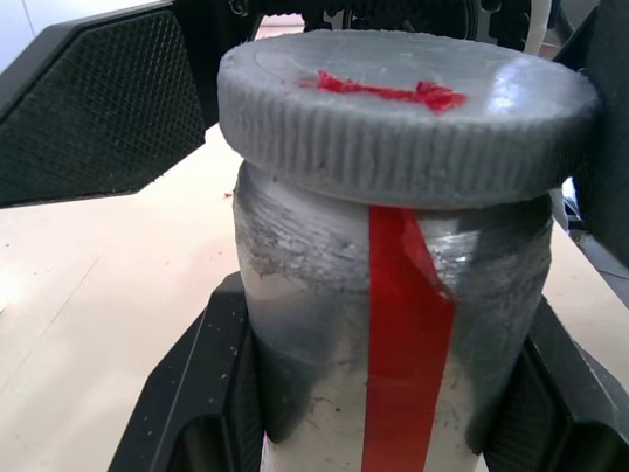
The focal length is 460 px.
The estimated depth of the jar seen at (x=308, y=317) from the camera is 5.8 centimeters.
Measured from the camera, pixel (x=45, y=430) is 23.6 centimeters away.
Between pixel (x=509, y=443) and pixel (x=12, y=398), the nearer to the camera turns out to be pixel (x=509, y=443).
Between pixel (x=537, y=465) and pixel (x=181, y=56), the nearer to the camera turns out to be pixel (x=537, y=465).
Seen from the camera, pixel (x=323, y=438) lies at a depth of 6.7 centimeters.
The vector from pixel (x=45, y=430) to the jar seen at (x=308, y=317) has a length of 24.2 centimeters.
The vector from pixel (x=509, y=443) to pixel (x=406, y=462) has a length of 1.6 centimeters.
